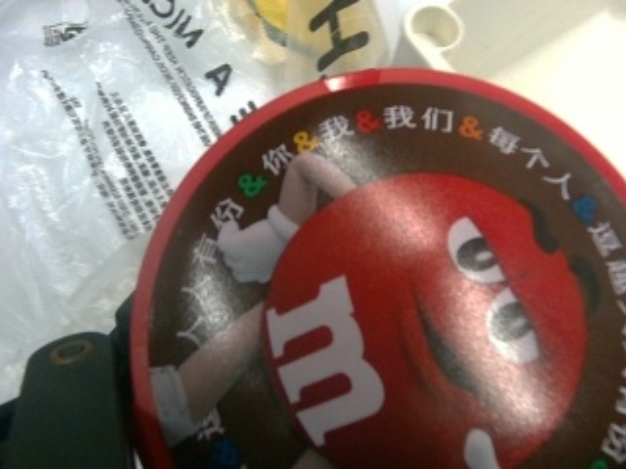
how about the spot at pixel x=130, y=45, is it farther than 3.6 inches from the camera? yes
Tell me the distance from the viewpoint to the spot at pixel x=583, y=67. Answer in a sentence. In camera coordinates, the spot at pixel x=583, y=67 has a depth of 8.7 inches.
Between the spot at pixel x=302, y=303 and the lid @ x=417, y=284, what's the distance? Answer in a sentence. The lid @ x=417, y=284 lies at a distance from the spot at pixel x=302, y=303 of about 0.7 inches.
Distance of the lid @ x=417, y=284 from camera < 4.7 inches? yes
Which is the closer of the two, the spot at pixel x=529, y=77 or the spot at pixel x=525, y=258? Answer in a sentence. Weighing the spot at pixel x=529, y=77 against the spot at pixel x=525, y=258 for camera distance, the nearer is the spot at pixel x=525, y=258.
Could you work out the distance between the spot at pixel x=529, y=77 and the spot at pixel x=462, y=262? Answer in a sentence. The spot at pixel x=529, y=77 and the spot at pixel x=462, y=262 are 7.7 inches apart.
